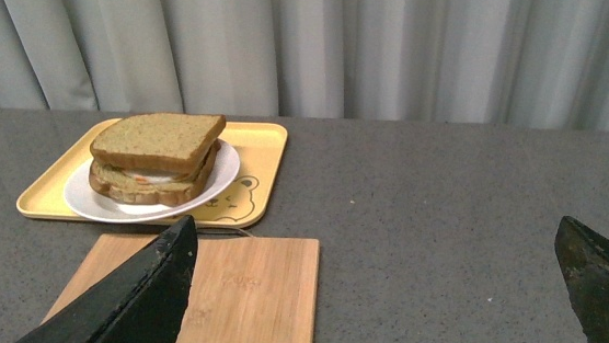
Bucketing x into two bins where bin 0 is the left half, which does the sandwich fall in, column 0 or column 1?
column 0
Which way does the sandwich travel if it's shoved outward, away from the photo's middle, left or right?
left
